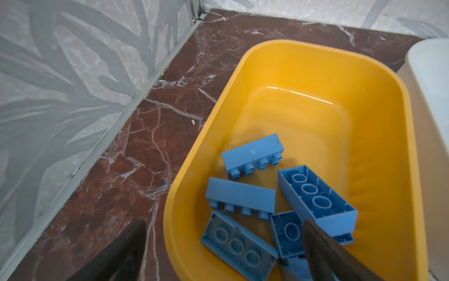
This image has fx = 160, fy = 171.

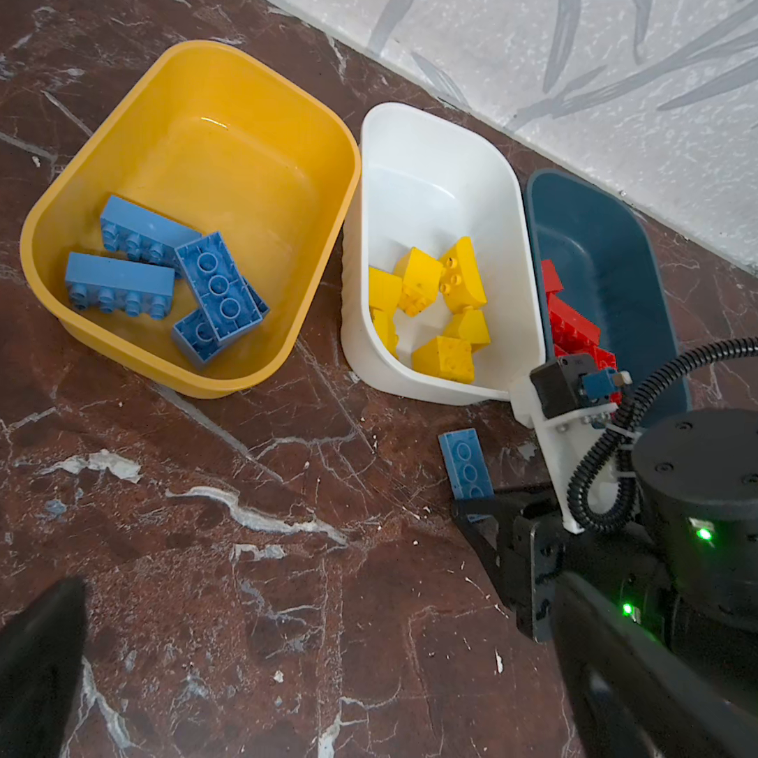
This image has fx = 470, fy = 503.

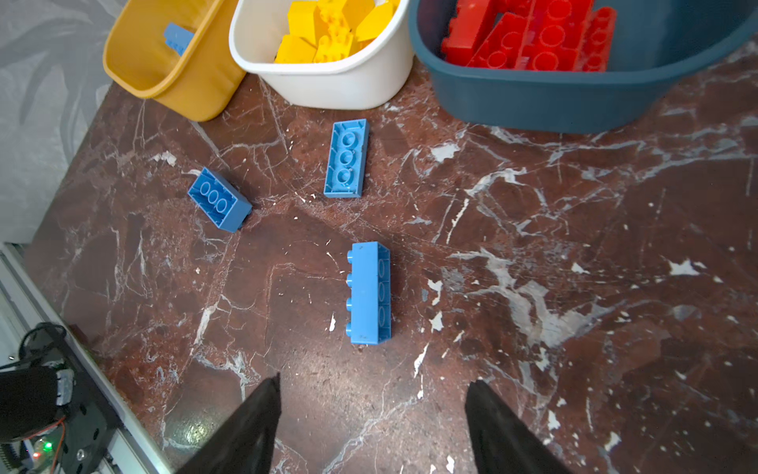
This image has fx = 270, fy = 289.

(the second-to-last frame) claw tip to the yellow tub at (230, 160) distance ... 14.6 inches
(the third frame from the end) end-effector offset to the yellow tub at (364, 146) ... Right 6.2 inches, up 0.2 inches, forward 3.5 inches
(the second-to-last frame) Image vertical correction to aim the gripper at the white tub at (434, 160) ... Up
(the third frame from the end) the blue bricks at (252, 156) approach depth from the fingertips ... 3.0 inches
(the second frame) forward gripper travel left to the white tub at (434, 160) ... 16.7 inches
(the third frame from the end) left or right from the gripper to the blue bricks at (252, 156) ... Right
